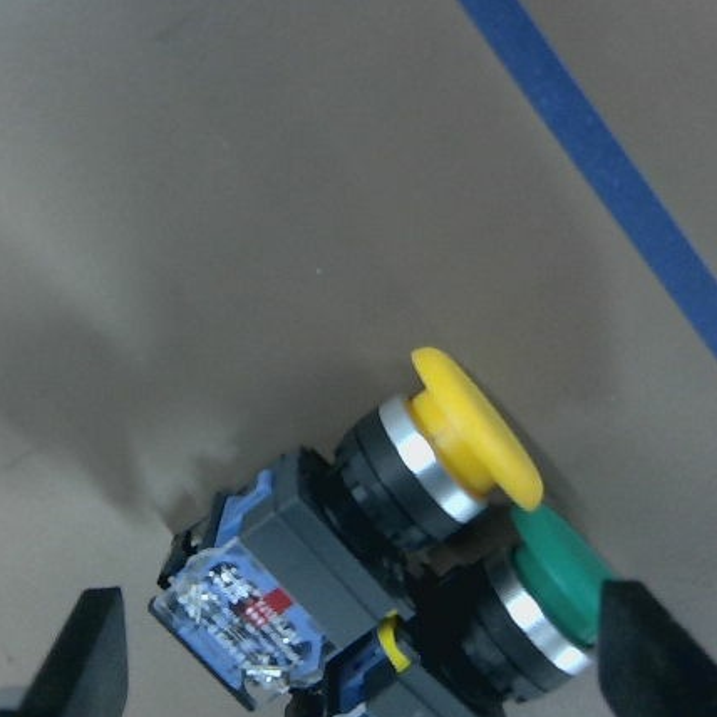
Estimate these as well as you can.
Question: If the image were rotated by two quarter turns, would the green-capped button seen at (x=557, y=582) sit on the right or left?
(1) left
(2) right
Answer: 1

Question: If this photo were printed as a transparency, would the green-capped button seen at (x=557, y=582) appear on the left or right when viewed face-down?
(1) right
(2) left
Answer: 2

